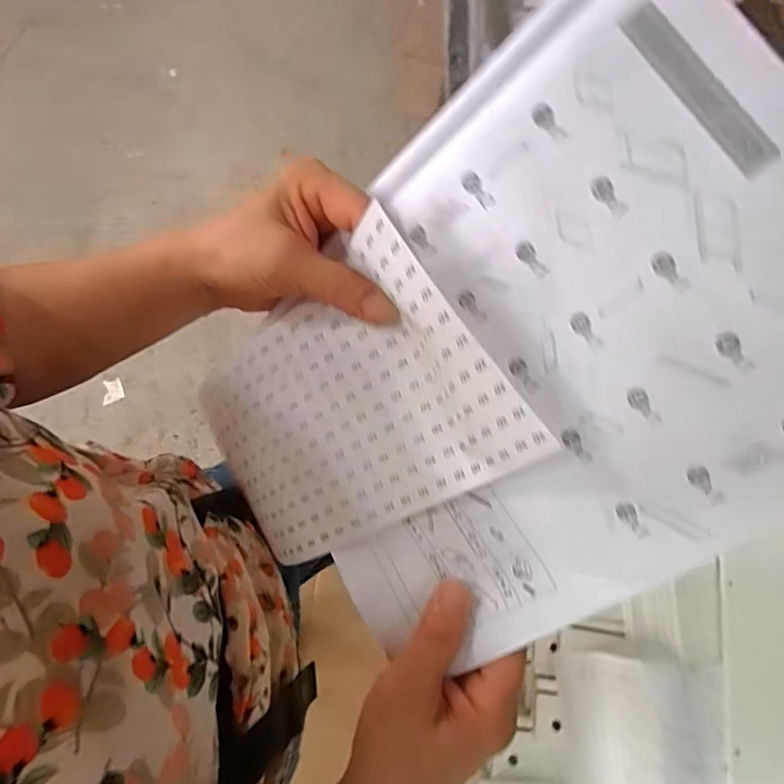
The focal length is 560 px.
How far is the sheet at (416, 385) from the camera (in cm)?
29.0
